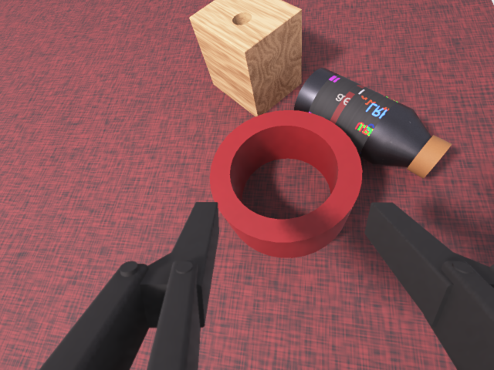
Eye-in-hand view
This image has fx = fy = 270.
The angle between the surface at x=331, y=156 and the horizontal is 89°.
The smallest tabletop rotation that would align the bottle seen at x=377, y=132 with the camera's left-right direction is 44°.
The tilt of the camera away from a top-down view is 28°.
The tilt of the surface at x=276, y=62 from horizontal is 90°.
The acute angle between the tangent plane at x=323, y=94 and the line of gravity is 63°.
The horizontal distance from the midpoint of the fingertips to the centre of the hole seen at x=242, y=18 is 7.4 inches.
